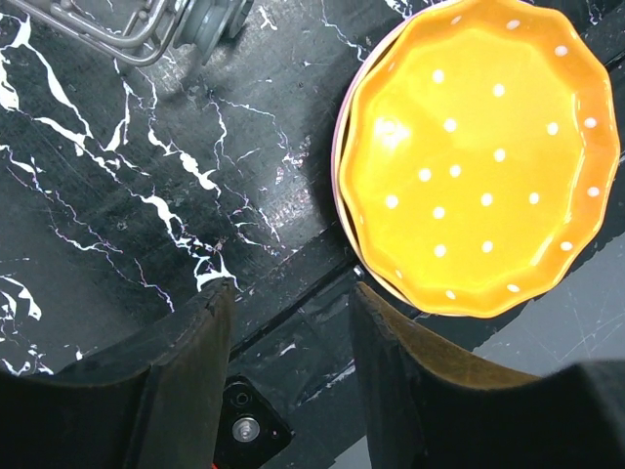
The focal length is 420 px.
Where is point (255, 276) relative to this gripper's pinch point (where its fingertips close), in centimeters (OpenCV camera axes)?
(-3.2, 1.0, 14.3)

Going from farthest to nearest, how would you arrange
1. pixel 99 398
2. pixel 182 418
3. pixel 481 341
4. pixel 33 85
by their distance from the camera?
pixel 481 341 > pixel 33 85 > pixel 182 418 > pixel 99 398

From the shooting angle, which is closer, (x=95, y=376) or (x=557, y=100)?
(x=95, y=376)

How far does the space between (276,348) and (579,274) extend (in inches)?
9.96

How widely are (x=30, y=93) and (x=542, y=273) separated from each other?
0.346 meters

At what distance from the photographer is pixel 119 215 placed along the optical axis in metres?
0.264

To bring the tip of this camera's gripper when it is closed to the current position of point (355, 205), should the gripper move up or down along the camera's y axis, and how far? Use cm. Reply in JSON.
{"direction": "up", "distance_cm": 3.6}

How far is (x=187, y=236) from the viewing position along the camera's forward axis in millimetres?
276

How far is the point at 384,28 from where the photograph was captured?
0.278 metres

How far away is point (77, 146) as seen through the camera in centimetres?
25.1

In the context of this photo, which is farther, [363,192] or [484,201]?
[484,201]

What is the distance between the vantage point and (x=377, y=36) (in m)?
0.278

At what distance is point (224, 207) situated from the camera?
27.7cm

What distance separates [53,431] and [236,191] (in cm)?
23.9

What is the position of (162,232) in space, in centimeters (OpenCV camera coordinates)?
(-9.8, -0.2, 27.2)

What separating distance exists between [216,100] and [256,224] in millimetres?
83

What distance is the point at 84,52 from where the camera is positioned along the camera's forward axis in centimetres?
24.2

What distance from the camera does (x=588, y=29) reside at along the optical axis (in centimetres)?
31.0

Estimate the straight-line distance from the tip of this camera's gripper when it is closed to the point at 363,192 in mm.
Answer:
124

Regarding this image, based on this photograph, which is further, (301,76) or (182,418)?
(301,76)

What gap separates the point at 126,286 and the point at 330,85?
7.42 inches

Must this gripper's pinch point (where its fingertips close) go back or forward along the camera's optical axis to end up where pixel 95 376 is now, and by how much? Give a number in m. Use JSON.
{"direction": "back", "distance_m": 0.086}

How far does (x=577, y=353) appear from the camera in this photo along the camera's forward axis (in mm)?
367

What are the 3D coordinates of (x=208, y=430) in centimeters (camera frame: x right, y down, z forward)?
(-2.8, 5.2, 11.0)

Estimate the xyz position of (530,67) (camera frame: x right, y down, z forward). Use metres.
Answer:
(0.140, -0.107, 0.275)

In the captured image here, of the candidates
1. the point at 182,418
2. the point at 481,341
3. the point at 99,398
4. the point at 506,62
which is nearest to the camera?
the point at 99,398

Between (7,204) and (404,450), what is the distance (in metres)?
0.272
